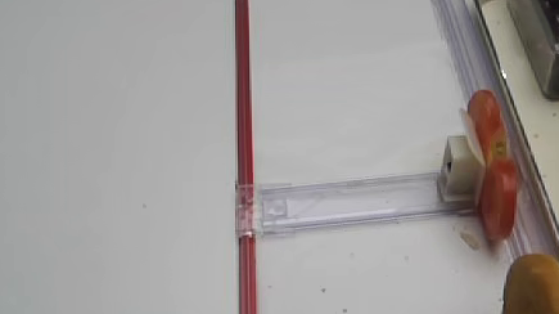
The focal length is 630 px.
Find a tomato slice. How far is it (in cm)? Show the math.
Pixel: (499, 188)
Edges: (494, 240), (501, 159)
Size in pixels = sqrt((501 - 494)**2 + (240 - 159)**2) = 81 px
Real size ~ 4.6 cm
Distance = focal length * real size / size in pixels = 630 * 4.6 / 81 = 35.8 cm
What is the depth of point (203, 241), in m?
0.394
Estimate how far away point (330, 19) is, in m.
0.511
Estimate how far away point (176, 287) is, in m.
0.376
